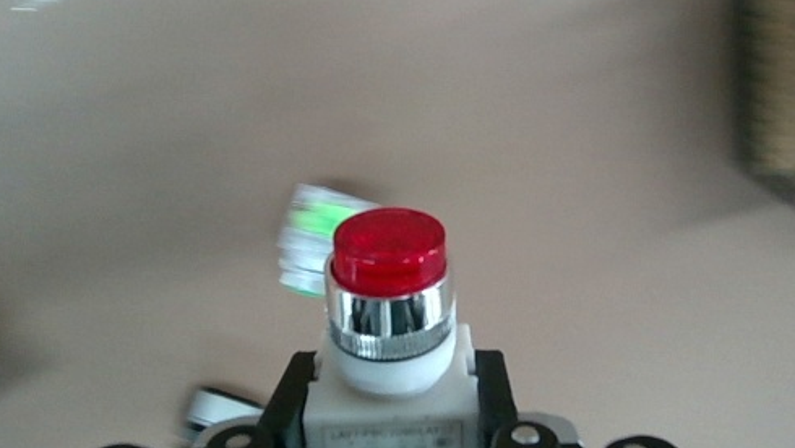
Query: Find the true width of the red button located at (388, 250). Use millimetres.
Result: About 24 mm.
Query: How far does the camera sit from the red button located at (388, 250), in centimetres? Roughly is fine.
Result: About 13 cm.
